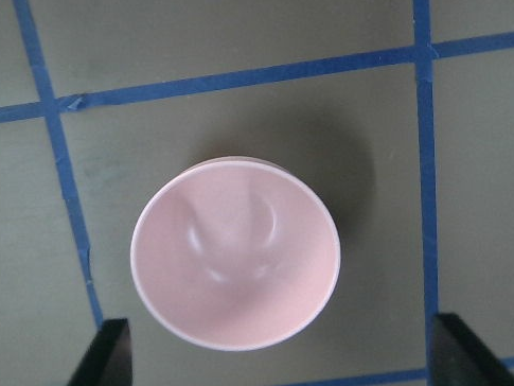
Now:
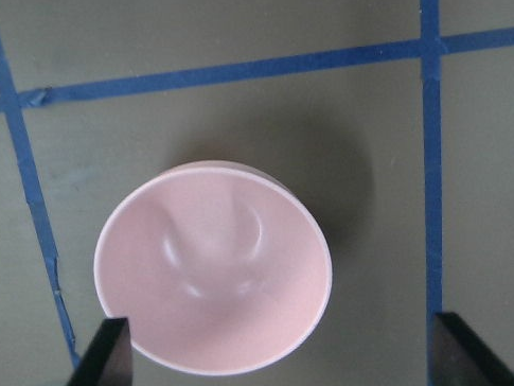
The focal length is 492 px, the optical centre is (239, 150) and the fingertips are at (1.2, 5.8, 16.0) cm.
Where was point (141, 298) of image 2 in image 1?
[170, 283]
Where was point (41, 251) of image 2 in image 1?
[75, 244]
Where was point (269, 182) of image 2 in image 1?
[284, 173]
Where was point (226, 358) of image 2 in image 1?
[245, 335]
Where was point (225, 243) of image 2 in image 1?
[243, 231]
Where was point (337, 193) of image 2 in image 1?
[342, 185]
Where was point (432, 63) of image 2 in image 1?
[425, 67]
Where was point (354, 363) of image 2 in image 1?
[359, 340]
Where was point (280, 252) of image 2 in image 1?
[293, 239]
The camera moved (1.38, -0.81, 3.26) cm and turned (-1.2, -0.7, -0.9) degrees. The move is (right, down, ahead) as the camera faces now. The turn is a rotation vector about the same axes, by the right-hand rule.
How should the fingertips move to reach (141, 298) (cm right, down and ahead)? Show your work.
Match in image 1: (170, 283)
Lens distortion: small
Corrected for the turn = (170, 283) rotated by (1.2, 0.7, 0.9) degrees = (174, 271)
Parallax in x = 174 − 141 = 33 px
Pixels from centre = 174 − 239 = -65 px
Depth = (focal length × move right − pixels from centre × move ahead) / parallax = (492 × 1.38 − (-65) × 3.26) / 33 = (678.96 − (-211.9)) / 33 = 890.86 / 33 = 27.0 cm
Right of the camera = (x − centre x) × depth / focal length = (141 − 239) × 27.0 / 492 = -5.4 cm
Down from the camera = (y − centre y) × depth / focal length = (298 − 150) × 27.0 / 492 = 8.1 cm
Offset = (right, down, depth) − fingertips = (-5.4, 8.1, 27.0) − (1.2, 5.8, 16.0) = (-6.6, 2.3, 11.0) cm
Between the fingers? no
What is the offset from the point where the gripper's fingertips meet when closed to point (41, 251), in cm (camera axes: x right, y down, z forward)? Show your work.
Match in image 1: (75, 244)
Lens distortion: small
Corrected for the turn = (75, 244) rotated by (1.2, 0.7, 0.9) degrees = (81, 230)
Parallax in x = 81 − 41 = 40 px
Pixels from centre = 81 − 239 = -158 px
Depth = (focal length × move right − pixels from centre × move ahead) / parallax = (492 × 1.38 − (-158) × 3.26) / 40 = (678.96 − (-515.08)) / 40 = 1194.04 / 40 = 29.9 cm
Right of the camera = (x − centre x) × depth / focal length = (41 − 239) × 29.9 / 492 = -12.0 cm
Down from the camera = (y − centre y) × depth / focal length = (251 − 150) × 29.9 / 492 = 6.1 cm
Offset = (right, down, depth) − fingertips = (-12.0, 6.1, 29.9) − (1.2, 5.8, 16.0) = (-13.2, 0.3, 13.9) cm
Between the fingers? no
